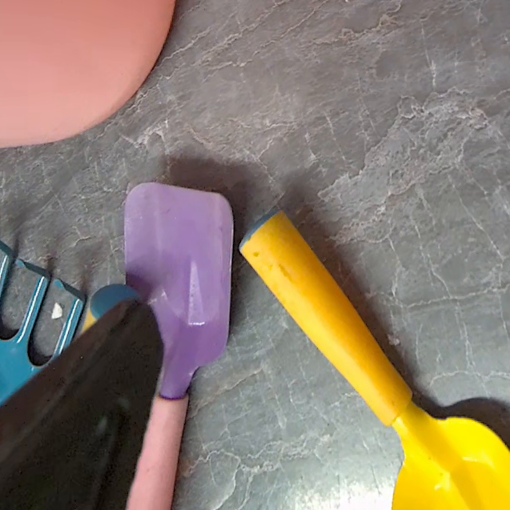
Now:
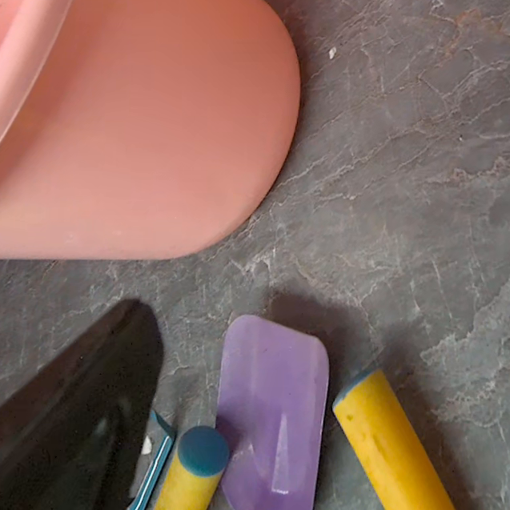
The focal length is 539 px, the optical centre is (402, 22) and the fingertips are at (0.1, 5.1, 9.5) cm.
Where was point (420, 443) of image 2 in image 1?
[322, 264]
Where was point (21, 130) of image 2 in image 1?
out of view
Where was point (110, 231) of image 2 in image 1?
out of view
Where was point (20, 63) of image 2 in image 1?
out of view
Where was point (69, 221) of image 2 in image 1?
out of view
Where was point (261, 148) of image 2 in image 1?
[140, 24]
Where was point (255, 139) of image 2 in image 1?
[132, 15]
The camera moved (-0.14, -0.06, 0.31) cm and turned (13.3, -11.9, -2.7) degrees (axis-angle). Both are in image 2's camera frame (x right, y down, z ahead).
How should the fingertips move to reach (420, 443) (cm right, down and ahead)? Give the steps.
Match in image 1: (322, 264)
Lens distortion: small, but non-square pixels can throw off triangulation
Depth by eye ≈ 24.4 cm
Right of the camera ≈ 0.9 cm
Down from the camera ≈ 17.8 cm
Offset = (right, down, depth) − fingertips = (0.9, 17.8, 24.4) − (0.1, 5.1, 9.5) = (0.8, 12.7, 14.9) cm
Between the fingers? no
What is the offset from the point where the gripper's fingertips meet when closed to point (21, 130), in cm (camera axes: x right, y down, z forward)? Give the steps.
Match in image 1: out of view, so can't triangulate
Depth by eye ≈ 19.5 cm
Right of the camera ≈ -13.8 cm
Down from the camera ≈ 3.6 cm
Offset = (right, down, depth) − fingertips = (-13.8, 3.6, 19.5) − (0.1, 5.1, 9.5) = (-13.9, -1.5, 10.0) cm
Between the fingers? no
